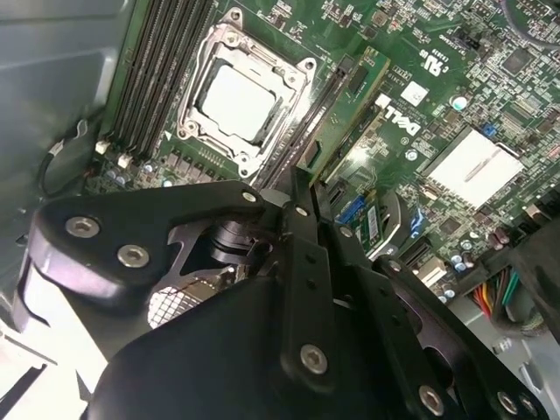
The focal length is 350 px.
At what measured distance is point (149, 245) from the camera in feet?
0.254

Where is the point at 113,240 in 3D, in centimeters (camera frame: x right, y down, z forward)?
(-3.5, 0.7, 7.4)

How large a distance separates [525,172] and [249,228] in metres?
0.214

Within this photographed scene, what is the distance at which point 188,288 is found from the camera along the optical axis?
0.311 m

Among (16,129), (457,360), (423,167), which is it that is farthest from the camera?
(423,167)

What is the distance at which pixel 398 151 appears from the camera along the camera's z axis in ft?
0.798

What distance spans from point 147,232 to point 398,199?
0.176 m

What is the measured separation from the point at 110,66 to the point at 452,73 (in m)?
0.233

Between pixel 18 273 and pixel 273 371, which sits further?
pixel 18 273

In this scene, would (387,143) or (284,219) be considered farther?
(387,143)

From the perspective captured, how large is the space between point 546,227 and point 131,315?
0.826ft

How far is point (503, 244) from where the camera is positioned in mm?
253

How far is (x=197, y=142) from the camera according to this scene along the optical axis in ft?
0.883

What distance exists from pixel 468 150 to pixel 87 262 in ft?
0.743

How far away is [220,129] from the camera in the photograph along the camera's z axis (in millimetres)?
254

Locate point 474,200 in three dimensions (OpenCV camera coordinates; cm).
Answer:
(13.5, -0.4, 23.7)

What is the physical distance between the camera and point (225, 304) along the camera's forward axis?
7.6 centimetres

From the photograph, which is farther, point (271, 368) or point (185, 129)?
point (185, 129)

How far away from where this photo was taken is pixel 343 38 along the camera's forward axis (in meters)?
0.214

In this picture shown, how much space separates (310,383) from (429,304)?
0.211ft

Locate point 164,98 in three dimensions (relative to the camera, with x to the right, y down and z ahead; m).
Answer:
(-0.084, -0.080, 0.253)

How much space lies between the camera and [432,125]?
0.754ft

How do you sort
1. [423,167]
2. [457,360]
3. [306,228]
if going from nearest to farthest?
[457,360] → [306,228] → [423,167]
